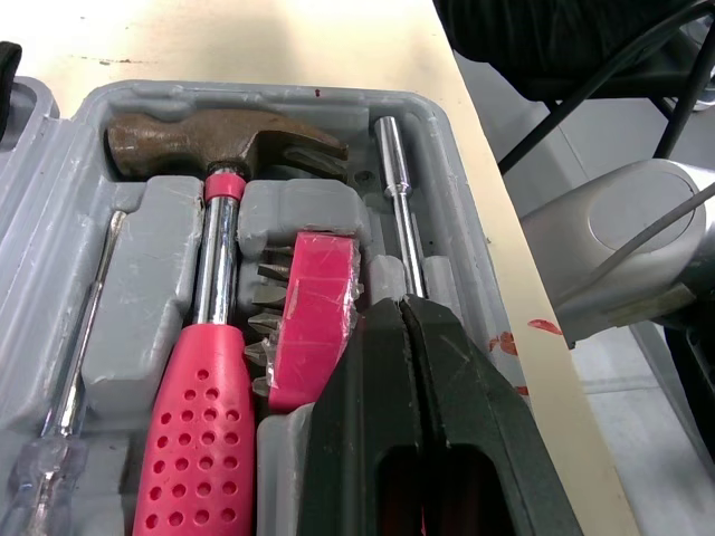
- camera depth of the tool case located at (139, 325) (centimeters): 10.2
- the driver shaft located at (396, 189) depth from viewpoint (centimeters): 13.4
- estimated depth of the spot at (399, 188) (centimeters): 13.5
